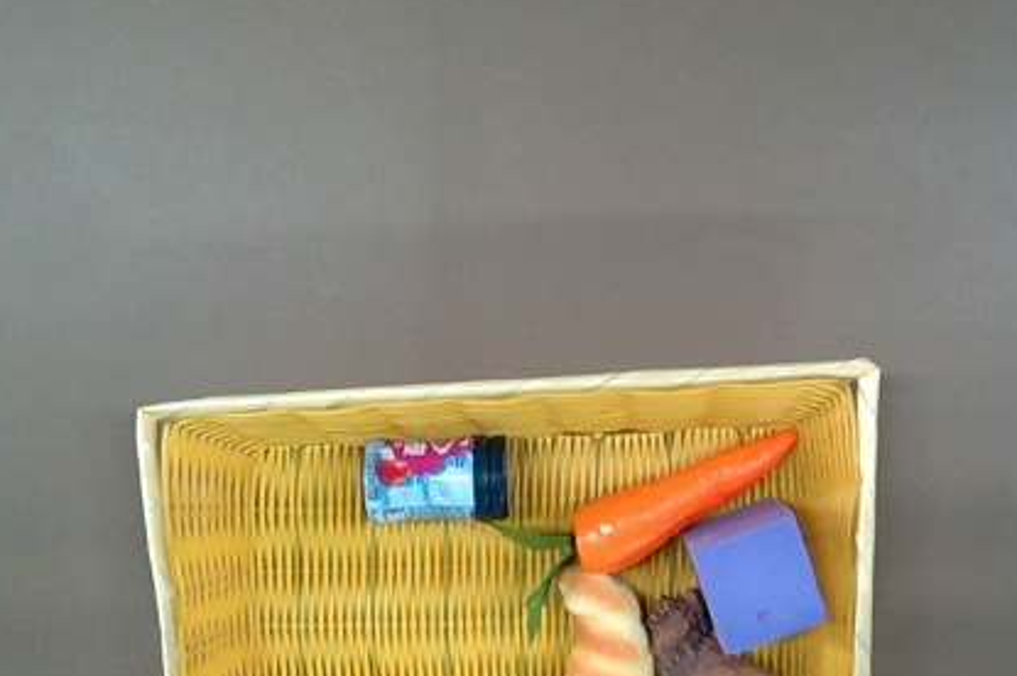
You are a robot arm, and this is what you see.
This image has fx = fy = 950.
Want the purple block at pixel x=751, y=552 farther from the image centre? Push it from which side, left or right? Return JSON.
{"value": "left"}

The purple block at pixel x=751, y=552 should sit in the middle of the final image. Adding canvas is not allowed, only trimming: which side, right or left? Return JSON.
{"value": "left"}

